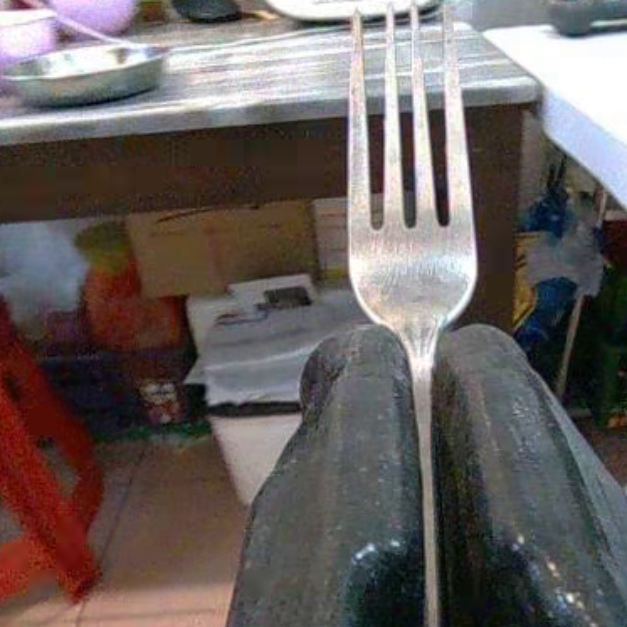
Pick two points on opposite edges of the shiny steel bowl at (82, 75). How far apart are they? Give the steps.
Actual size ≈ 13.7 cm
Endpoints: (12, 85), (163, 64)
Size in pixels = √((163 - 12)² + (85 - 64)²) = 152 px
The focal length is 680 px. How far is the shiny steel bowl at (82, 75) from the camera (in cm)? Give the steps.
Distance = focal length · actual size / size in pixels = 680 · 13.7 / 152 = 61.3 cm
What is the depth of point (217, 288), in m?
1.187
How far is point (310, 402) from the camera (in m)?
0.085
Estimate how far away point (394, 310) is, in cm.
11.2
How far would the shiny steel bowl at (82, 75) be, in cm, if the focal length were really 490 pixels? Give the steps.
Distance = focal length · actual size / size in pixels = 490 · 13.7 / 152 = 44.2 cm
